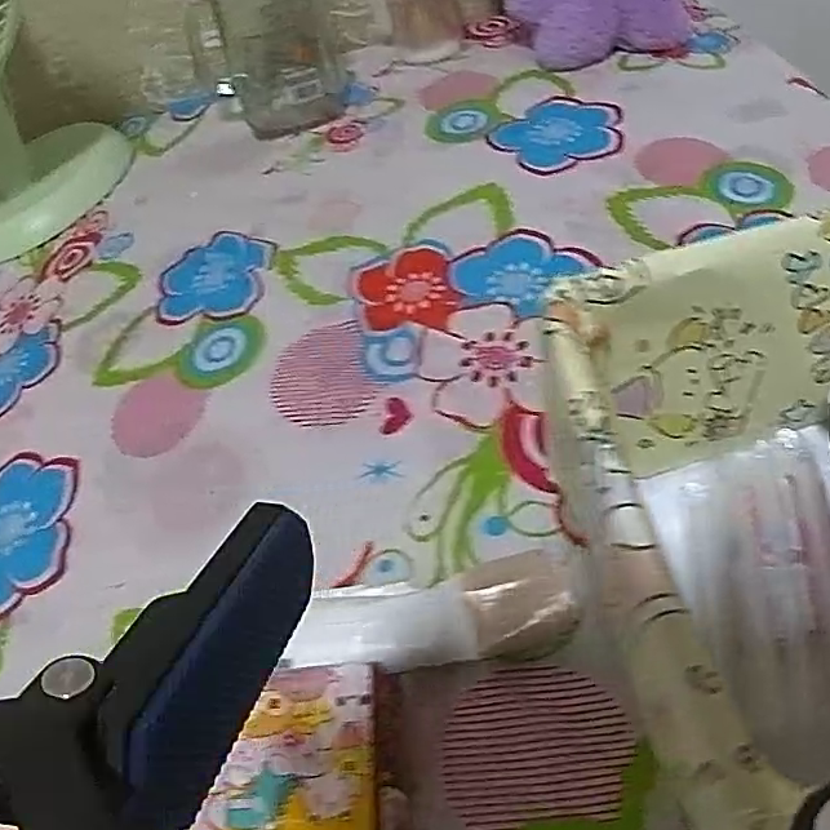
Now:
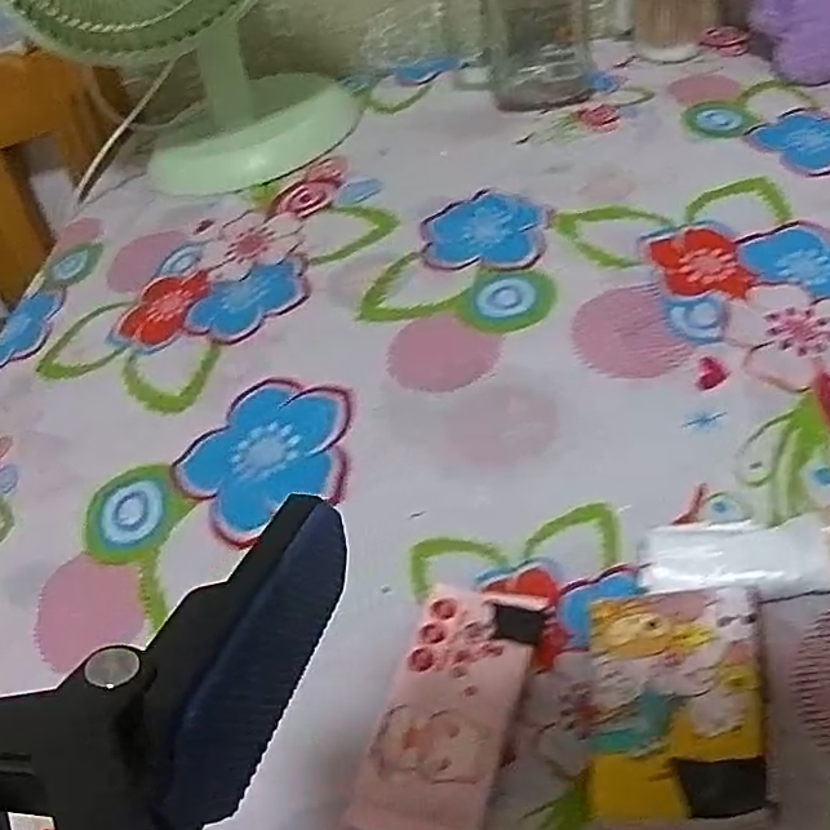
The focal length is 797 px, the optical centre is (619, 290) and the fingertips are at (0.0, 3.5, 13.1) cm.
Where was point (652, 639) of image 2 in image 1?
[273, 718]
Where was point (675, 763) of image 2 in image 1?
out of view
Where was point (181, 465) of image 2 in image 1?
out of view
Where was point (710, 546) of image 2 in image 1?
[356, 613]
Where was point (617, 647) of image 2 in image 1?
[249, 723]
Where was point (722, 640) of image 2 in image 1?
[338, 721]
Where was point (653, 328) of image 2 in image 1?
[348, 369]
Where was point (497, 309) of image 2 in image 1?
[209, 362]
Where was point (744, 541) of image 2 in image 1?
[388, 607]
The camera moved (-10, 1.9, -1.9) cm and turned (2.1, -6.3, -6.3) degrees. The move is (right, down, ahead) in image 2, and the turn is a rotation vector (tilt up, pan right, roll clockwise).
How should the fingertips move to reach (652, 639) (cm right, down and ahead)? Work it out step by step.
Same point in image 1: (273, 718)
Lens distortion: too large to triangulate
Estimated depth ≈ 21.3 cm
Right of the camera ≈ 0.9 cm
Down from the camera ≈ 10.0 cm
From the fingertips = (right, down, depth) - fingertips = (0.9, 10.0, 21.3) - (0.0, 3.5, 13.1) = (0.9, 6.5, 8.2) cm
Between the fingers? no
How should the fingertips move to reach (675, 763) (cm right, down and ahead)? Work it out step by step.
Same point in image 1: out of view, so can't triangulate
Estimated depth ≈ 18.2 cm
Right of the camera ≈ 1.5 cm
Down from the camera ≈ 12.4 cm
From the fingertips = (right, down, depth) - fingertips = (1.5, 12.4, 18.2) - (0.0, 3.5, 13.1) = (1.5, 8.9, 5.1) cm
Between the fingers? no
